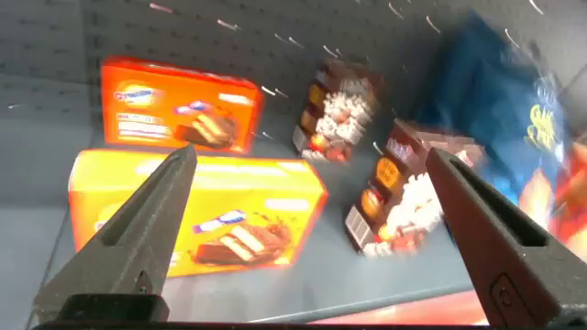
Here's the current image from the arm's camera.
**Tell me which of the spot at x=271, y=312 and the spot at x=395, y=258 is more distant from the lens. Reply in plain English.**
The spot at x=395, y=258 is the more distant one.

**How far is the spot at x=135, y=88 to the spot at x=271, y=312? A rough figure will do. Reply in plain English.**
Around 30 centimeters.

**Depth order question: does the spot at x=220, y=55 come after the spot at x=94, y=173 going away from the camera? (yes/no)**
yes

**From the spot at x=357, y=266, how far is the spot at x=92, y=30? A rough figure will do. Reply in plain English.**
Around 42 centimeters, point to point.

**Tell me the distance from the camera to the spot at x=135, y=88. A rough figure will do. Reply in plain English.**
Estimated at 37 centimeters.

